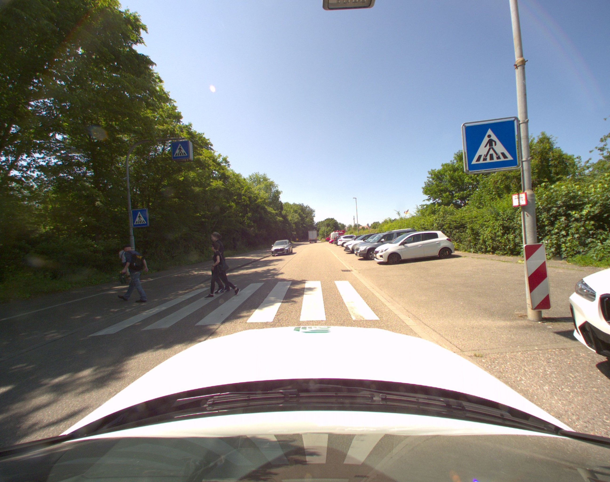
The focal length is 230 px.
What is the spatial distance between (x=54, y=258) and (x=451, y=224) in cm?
2006

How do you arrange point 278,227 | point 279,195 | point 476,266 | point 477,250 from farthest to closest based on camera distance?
1. point 279,195
2. point 278,227
3. point 477,250
4. point 476,266

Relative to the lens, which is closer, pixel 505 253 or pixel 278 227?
pixel 505 253

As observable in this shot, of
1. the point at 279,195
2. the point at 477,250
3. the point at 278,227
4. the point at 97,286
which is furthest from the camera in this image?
the point at 279,195

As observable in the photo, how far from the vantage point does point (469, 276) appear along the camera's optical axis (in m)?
7.06

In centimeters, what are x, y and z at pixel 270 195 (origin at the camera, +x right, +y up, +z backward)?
(-1063, 1201, -6299)

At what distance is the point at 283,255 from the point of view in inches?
909

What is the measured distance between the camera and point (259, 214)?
124 ft

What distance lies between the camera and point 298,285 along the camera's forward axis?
7.56 metres

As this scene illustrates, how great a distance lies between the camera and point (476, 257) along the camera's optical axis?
1020 cm

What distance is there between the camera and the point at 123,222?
1210 cm

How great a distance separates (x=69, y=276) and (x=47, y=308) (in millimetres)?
4390

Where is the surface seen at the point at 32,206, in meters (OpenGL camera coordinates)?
(-10.15, 1.19, -8.36)

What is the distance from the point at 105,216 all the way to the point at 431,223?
2000cm

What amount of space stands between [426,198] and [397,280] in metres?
25.0

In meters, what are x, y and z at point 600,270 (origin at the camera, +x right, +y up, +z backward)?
(3.02, -0.31, -2.36)

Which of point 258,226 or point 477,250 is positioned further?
point 258,226

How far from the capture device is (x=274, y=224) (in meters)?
50.7

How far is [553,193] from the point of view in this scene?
313 inches

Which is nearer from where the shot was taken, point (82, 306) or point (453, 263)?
point (82, 306)

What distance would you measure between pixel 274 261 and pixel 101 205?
10.1 meters

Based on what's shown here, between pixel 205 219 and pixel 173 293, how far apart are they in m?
18.8

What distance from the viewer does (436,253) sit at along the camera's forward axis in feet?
36.6
